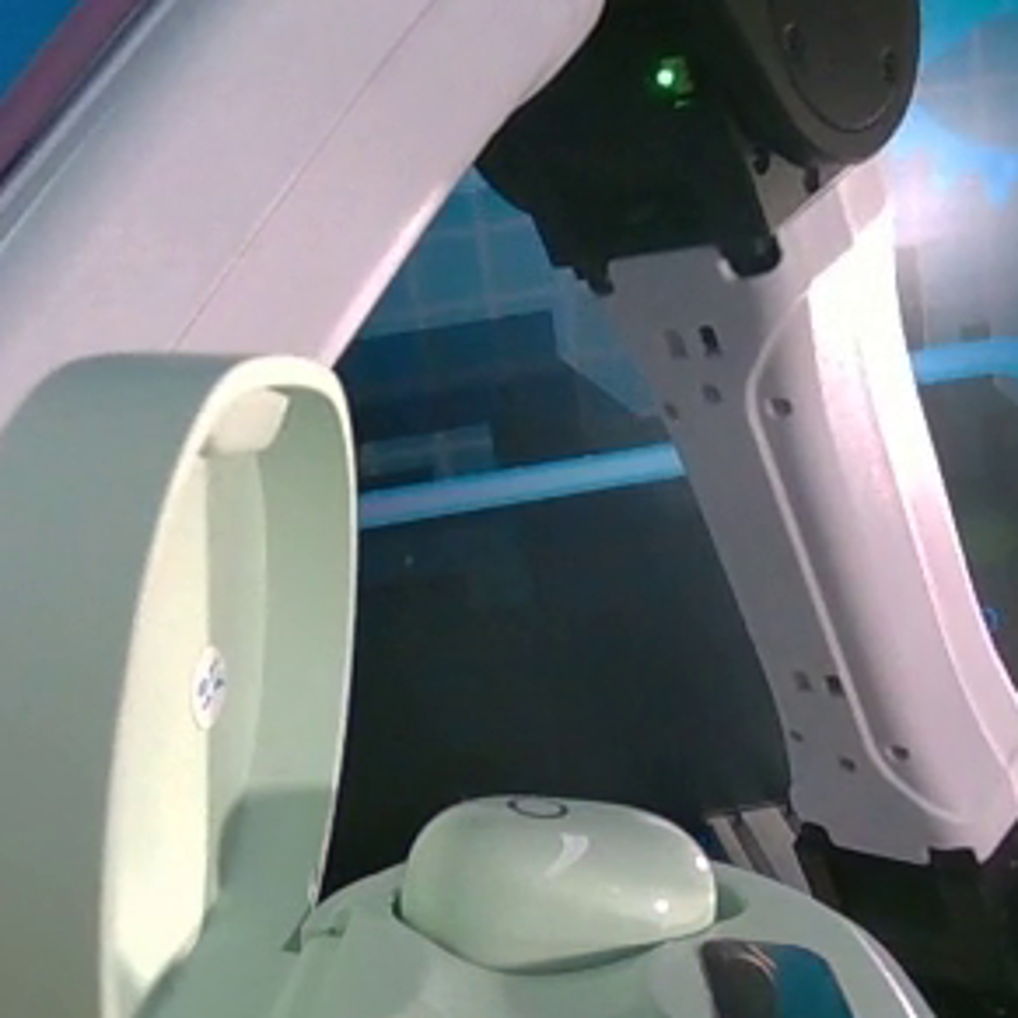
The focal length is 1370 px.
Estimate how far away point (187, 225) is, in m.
0.204
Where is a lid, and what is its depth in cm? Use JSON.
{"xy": [103, 683], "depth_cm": 5.5}
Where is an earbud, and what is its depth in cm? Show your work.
Pixel: (522, 883)
Endpoints: (404, 885), (711, 885)
Apparent size = 711 - 404 = 307 px
Real size ≈ 2.0 cm
Depth = focal length * real size / apparent size = 1370 * 2.0 / 307 = 8.9 cm
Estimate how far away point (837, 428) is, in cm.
33.0
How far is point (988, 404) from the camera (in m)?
0.734
